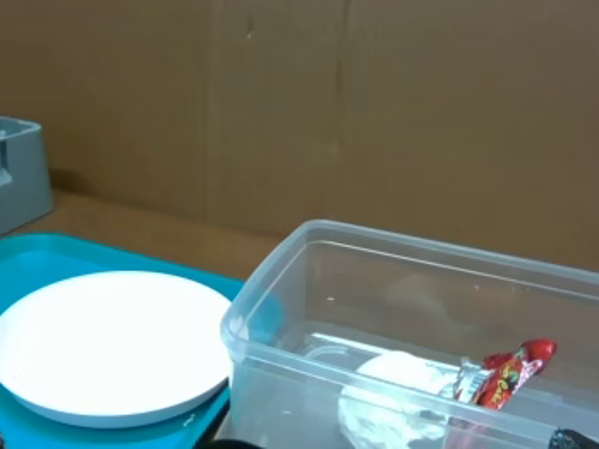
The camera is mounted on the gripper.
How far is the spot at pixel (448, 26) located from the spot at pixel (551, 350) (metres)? 0.326 metres
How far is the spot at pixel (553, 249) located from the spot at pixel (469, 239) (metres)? 0.082 metres
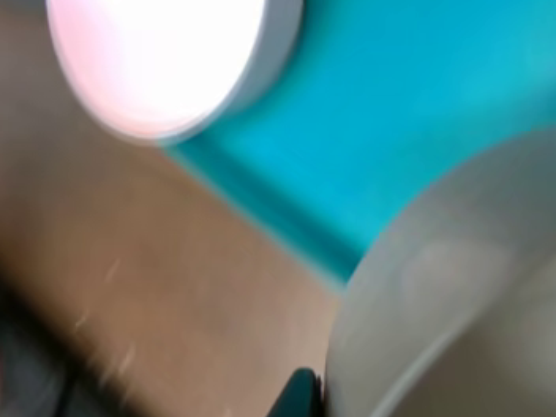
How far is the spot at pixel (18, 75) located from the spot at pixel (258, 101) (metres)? 0.201 metres
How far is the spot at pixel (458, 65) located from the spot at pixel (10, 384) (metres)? 0.355 metres
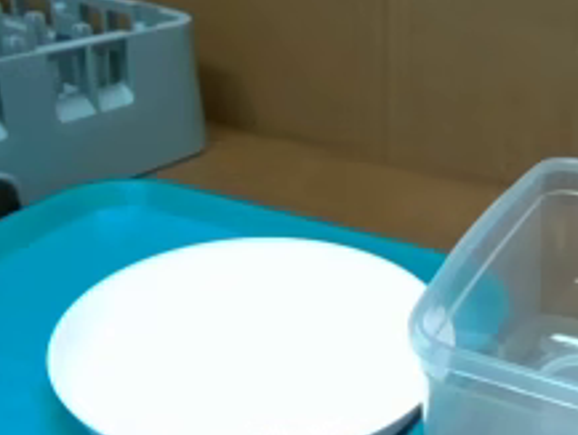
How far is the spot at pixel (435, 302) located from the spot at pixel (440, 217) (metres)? 0.301 metres
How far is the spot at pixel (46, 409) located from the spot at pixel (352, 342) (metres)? 0.142 metres
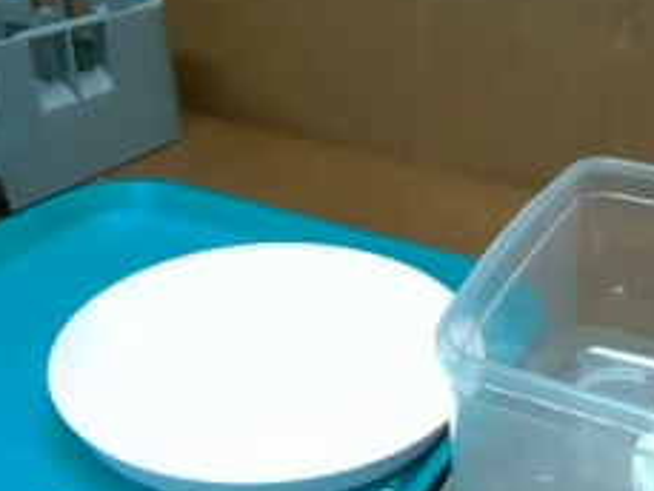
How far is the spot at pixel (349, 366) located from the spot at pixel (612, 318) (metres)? 0.126 metres
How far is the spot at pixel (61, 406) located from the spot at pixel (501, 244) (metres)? 0.187 metres
